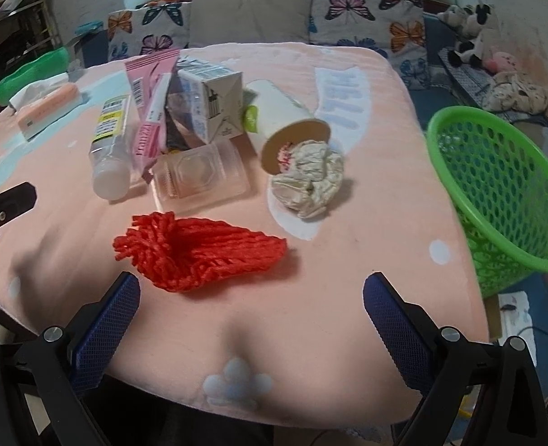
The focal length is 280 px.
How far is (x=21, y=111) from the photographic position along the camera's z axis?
352mm

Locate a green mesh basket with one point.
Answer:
(507, 194)

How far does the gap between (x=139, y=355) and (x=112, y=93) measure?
52.1cm

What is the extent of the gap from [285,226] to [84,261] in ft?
0.593

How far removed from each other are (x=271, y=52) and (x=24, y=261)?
576 millimetres

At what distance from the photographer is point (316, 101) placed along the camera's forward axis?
1.196ft

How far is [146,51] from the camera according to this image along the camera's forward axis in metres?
1.083

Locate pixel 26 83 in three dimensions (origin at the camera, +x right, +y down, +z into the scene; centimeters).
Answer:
(-61.7, -33.5, 42.0)

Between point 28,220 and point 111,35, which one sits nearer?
point 28,220

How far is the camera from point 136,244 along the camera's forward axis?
15.6 cm

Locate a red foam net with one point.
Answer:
(200, 255)

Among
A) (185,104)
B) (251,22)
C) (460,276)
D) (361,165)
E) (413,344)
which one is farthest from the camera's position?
(251,22)

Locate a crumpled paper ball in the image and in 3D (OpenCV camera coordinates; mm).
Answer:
(310, 178), at (29, -34, 216)

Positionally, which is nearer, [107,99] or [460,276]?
[460,276]

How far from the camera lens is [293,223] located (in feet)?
0.756

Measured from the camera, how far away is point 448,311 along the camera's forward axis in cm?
16.9

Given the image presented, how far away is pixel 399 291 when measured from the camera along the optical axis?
0.185m

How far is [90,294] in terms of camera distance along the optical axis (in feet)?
0.609

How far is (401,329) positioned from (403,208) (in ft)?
0.569

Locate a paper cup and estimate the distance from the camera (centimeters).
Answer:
(285, 119), 21.5 centimeters

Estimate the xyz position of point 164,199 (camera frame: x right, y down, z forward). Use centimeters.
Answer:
(-9.0, -1.8, 21.7)
